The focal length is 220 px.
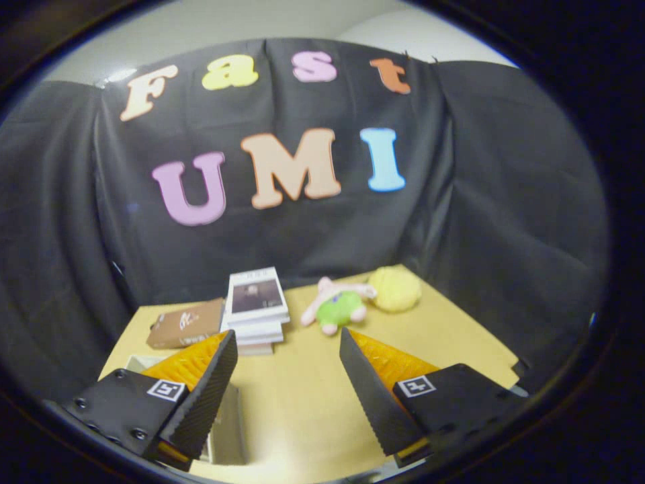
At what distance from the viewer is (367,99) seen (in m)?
0.78

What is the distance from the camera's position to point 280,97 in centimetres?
70.6

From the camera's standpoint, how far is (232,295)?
2.031ft

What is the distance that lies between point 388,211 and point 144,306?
1.27 m

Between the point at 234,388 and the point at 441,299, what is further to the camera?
the point at 441,299

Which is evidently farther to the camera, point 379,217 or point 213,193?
point 379,217

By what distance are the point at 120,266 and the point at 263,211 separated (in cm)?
75.0

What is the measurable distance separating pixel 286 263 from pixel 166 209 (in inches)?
23.26

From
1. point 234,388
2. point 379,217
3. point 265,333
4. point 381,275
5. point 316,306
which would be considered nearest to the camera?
point 234,388

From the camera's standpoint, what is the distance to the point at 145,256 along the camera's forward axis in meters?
0.75

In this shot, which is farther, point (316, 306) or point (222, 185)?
point (222, 185)

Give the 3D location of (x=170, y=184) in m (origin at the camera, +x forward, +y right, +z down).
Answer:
(0.713, -0.607, -0.281)

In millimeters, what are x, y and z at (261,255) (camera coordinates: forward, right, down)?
(906, -256, 63)

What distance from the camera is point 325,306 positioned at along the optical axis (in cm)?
57.5

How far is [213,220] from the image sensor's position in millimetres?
809

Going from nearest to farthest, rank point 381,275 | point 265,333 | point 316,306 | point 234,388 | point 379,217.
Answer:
1. point 234,388
2. point 265,333
3. point 316,306
4. point 381,275
5. point 379,217

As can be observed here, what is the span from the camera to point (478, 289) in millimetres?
947

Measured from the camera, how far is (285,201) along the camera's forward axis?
85.3cm

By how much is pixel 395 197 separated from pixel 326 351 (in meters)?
0.77

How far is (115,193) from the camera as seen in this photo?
624 mm

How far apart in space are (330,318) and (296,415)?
0.30 m

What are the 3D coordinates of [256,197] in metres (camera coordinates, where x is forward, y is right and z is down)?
(0.822, -0.253, -0.201)

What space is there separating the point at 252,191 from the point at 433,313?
819 mm
